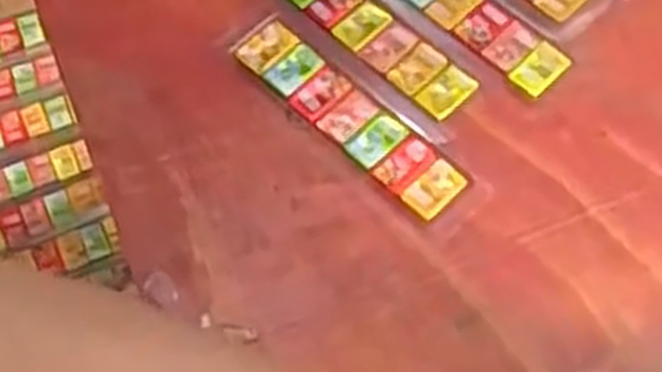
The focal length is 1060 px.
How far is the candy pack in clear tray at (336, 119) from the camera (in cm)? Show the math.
Endpoints: (250, 31), (452, 203)
Physical size ≈ 11.4 cm
Size in pixels = √((452 - 250)² + (203 - 31)²) = 265 px
Distance = focal length × physical size / size in pixels = 1060 × 11.4 / 265 = 45.6 cm
